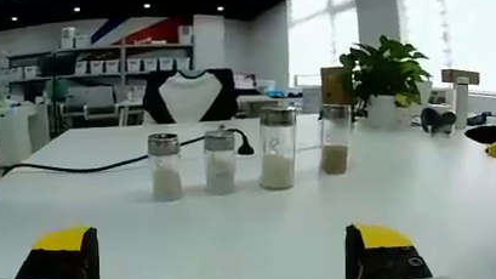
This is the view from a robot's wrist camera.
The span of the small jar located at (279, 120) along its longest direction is 0.120 m.
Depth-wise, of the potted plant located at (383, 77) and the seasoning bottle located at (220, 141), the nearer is the seasoning bottle.
